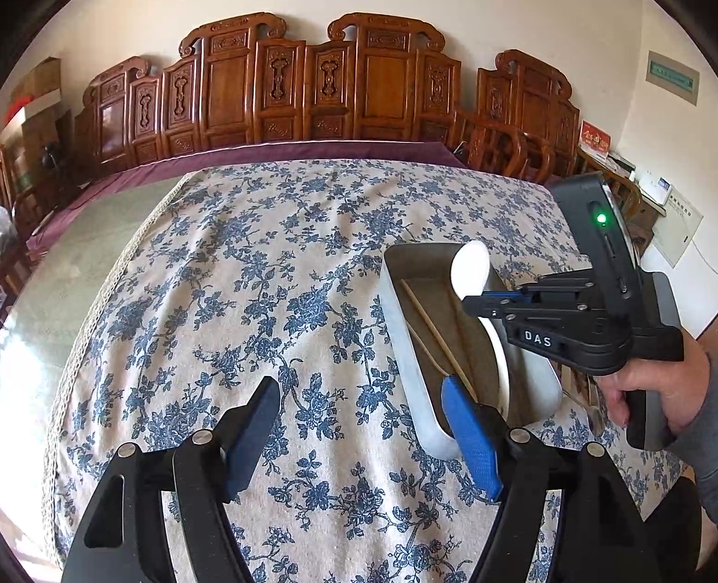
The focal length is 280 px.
The depth of the wooden chopstick near [433, 330] is 11.1 inches.
The depth of pixel [422, 98] is 41.5 inches.
The depth of pixel [183, 460] is 2.3 inches.
The depth of pixel [358, 458] is 7.6 inches.
The depth of pixel [413, 314] is 11.8 inches.
The depth of pixel [255, 216] is 16.7 inches.
From the lens, pixel [566, 185] is about 3.8 inches away.
The photo places pixel [150, 374] at a depth of 8.7 inches.
